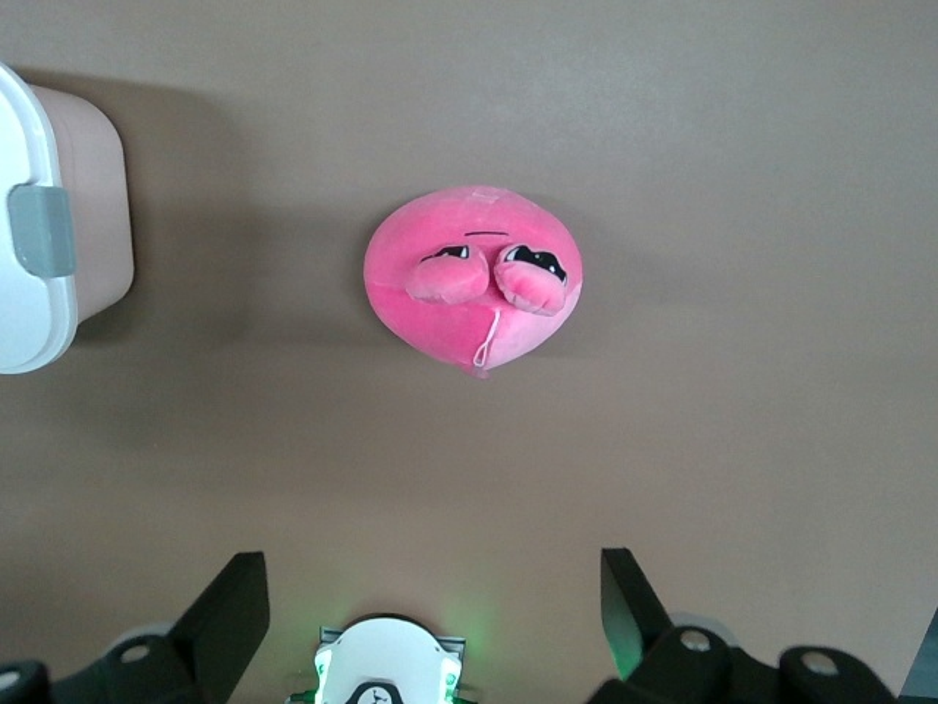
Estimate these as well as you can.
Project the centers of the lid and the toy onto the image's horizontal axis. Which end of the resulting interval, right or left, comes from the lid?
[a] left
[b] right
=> a
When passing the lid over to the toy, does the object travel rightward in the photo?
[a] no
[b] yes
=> b
